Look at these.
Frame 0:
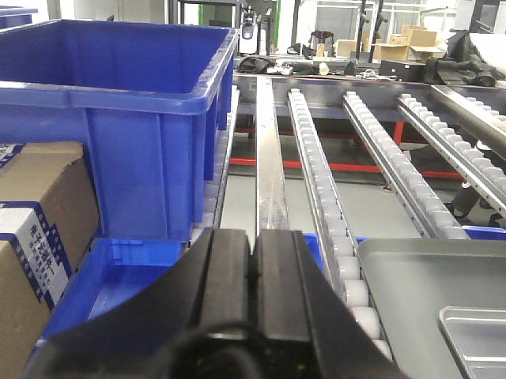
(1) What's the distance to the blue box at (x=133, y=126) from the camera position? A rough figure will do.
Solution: Approx. 36 centimeters
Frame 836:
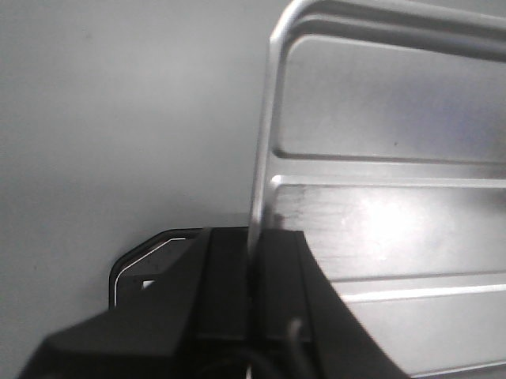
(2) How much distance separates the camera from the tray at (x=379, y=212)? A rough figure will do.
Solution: Approx. 17 centimeters
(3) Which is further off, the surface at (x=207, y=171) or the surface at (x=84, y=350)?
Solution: The surface at (x=207, y=171)
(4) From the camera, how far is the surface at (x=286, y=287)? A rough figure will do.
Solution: Approx. 9 centimeters
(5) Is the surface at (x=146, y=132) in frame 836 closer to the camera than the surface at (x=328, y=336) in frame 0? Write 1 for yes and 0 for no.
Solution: 0
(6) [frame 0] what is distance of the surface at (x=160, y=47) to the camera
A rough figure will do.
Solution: Approx. 76 centimeters
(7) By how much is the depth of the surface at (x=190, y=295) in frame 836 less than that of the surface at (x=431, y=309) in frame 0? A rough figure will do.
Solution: 29 centimeters
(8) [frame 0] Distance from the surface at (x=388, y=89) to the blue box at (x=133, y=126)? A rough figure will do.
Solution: Approx. 84 centimeters
